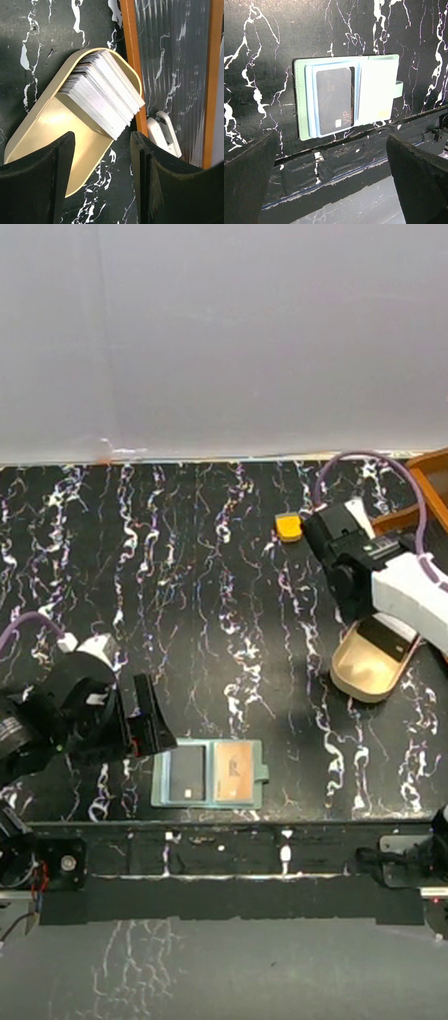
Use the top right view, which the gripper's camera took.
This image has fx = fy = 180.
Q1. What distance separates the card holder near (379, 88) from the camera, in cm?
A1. I'd say 26 centimetres.

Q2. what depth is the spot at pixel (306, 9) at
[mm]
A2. The depth is 192 millimetres.

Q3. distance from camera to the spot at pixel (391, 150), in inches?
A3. Around 5 inches.

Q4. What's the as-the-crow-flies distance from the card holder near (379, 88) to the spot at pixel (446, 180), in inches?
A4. Best guess: 8 inches.

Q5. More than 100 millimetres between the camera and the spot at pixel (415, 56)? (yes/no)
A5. yes

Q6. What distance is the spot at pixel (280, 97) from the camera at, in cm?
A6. Depth: 21 centimetres.

